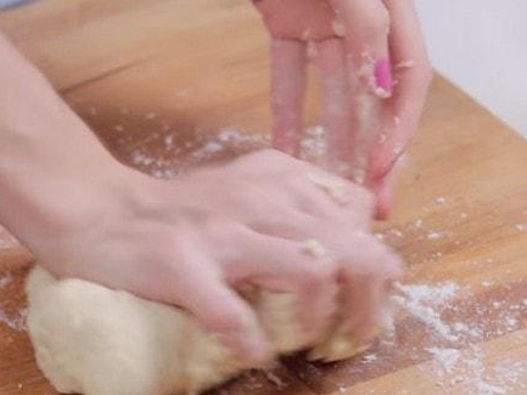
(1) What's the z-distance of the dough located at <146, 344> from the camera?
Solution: 107.9 cm
